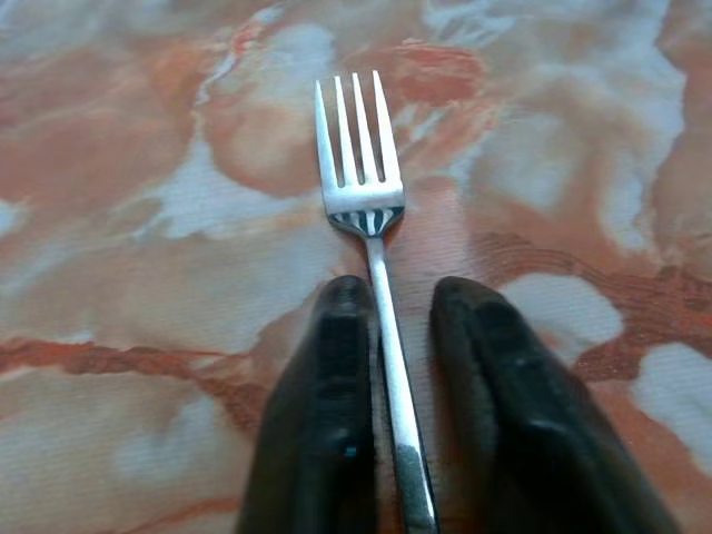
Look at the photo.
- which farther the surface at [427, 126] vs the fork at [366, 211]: the surface at [427, 126]
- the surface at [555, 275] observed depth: 114 mm
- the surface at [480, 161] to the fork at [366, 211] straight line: 43 mm
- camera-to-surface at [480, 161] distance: 141 mm
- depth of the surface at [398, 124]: 154 mm
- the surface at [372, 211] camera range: 126 mm
